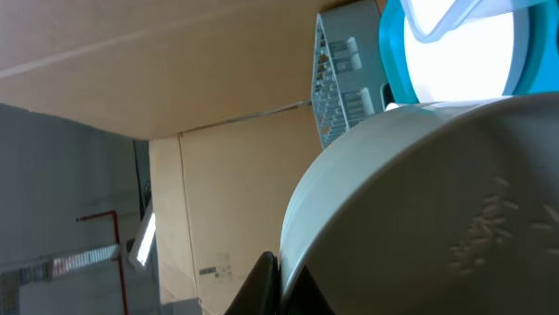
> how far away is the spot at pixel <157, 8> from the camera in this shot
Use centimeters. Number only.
47.6
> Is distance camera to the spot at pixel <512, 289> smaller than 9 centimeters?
No.
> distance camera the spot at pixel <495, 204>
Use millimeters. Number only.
130
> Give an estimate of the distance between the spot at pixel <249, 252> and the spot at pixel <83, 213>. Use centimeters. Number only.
260.2
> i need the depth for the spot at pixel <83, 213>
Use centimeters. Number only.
296.9
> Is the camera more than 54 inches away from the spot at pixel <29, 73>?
No.
